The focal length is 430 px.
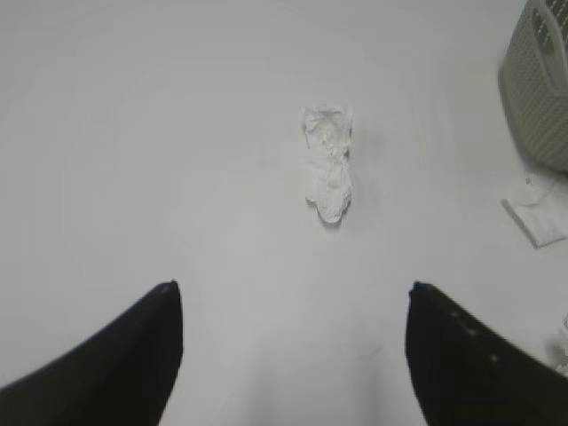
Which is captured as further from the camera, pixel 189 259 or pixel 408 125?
pixel 408 125

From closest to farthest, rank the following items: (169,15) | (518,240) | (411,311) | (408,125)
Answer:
(411,311)
(518,240)
(408,125)
(169,15)

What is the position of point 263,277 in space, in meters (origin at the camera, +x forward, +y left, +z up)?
(0.339, 0.018, -0.060)

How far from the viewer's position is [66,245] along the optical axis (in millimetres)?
349

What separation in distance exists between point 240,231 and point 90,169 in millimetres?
142

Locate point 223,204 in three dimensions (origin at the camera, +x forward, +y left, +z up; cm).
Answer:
(36.3, 5.3, -0.3)

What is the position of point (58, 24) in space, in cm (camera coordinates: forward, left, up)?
(43.8, 22.8, 17.6)

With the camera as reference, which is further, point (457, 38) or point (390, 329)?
point (457, 38)

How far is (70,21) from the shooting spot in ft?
1.441

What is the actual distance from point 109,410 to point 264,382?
0.251 metres

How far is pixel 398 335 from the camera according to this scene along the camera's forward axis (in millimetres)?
322

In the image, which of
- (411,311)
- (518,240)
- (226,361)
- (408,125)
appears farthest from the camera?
(408,125)

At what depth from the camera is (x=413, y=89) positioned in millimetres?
409

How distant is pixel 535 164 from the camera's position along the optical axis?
37.8 centimetres

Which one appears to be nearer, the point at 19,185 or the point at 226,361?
the point at 226,361

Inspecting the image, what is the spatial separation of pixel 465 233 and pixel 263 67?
236 millimetres

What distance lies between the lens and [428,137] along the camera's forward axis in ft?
1.276

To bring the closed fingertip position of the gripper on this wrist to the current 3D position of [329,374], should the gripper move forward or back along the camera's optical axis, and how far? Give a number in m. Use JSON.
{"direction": "forward", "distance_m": 0.191}

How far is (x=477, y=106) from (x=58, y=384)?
40.9cm

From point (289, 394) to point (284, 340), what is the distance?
3.6cm

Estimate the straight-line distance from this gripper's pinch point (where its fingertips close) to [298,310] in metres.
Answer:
0.215

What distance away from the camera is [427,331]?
0.339 ft

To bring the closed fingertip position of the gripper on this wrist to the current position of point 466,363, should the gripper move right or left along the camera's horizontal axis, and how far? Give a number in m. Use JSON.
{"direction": "right", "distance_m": 0.032}

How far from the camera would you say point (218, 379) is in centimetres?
31.0

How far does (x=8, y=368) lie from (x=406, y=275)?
0.982ft

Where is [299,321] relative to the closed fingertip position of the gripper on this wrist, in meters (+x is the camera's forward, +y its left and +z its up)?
(0.206, -0.007, -0.058)

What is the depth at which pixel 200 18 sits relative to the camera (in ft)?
1.449
